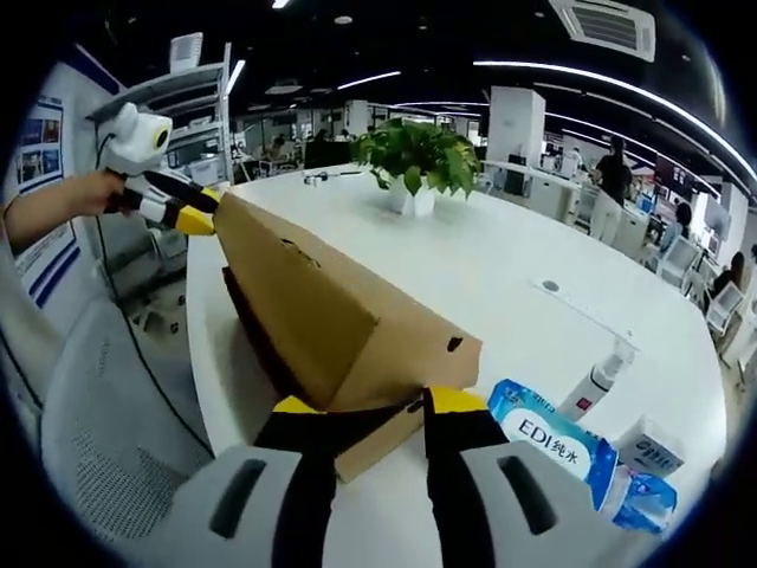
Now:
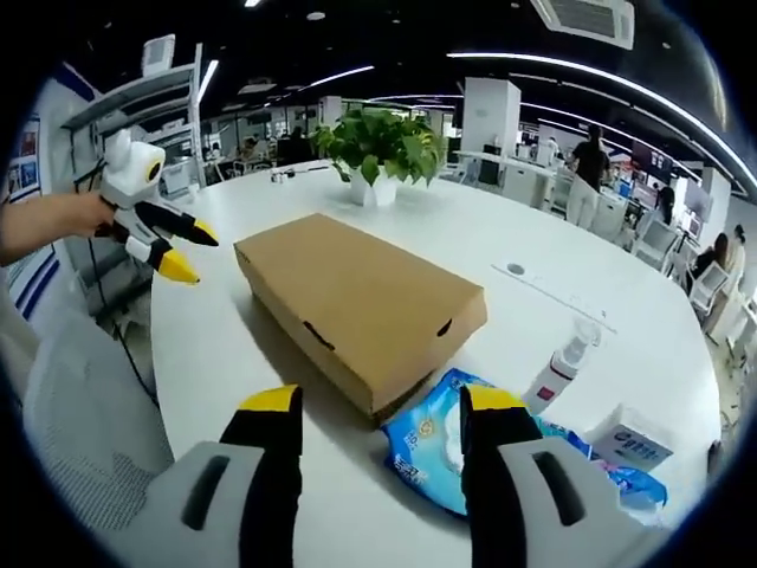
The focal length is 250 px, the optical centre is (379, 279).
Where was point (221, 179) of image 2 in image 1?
[247, 177]
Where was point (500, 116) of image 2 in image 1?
[526, 126]
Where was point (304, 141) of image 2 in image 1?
[332, 144]
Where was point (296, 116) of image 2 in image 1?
[321, 118]
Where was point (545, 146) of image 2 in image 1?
[569, 157]
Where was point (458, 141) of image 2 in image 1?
[483, 150]
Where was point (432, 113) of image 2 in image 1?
[457, 120]
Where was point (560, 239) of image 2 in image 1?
[588, 257]
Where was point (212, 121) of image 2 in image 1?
[237, 120]
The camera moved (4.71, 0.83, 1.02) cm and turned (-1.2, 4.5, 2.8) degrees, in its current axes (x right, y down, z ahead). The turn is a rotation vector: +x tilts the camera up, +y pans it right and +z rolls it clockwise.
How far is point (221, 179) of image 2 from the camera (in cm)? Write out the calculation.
In image 1: (247, 177)
Lens distortion: too large to triangulate
Depth ≈ 410.0 cm
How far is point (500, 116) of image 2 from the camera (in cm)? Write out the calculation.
In image 1: (526, 126)
Lens distortion: too large to triangulate
Depth ≈ 394.0 cm
